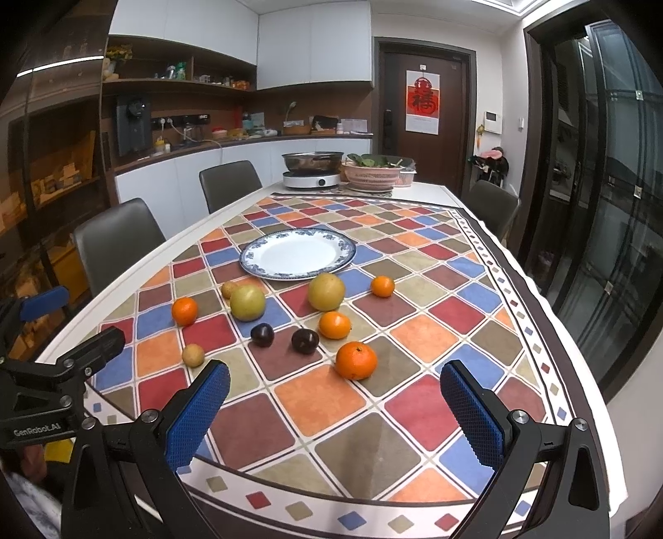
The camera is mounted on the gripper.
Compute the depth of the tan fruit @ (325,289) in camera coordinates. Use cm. About 32.0 centimetres.
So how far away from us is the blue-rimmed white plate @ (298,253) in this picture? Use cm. About 48.8 centimetres.
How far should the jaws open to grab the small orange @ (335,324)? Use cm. About 3.7 centimetres.
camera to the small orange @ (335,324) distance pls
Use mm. About 287 millimetres.
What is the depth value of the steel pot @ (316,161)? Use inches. About 35.5 inches.
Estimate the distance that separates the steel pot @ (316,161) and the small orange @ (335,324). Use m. About 0.808 metres.
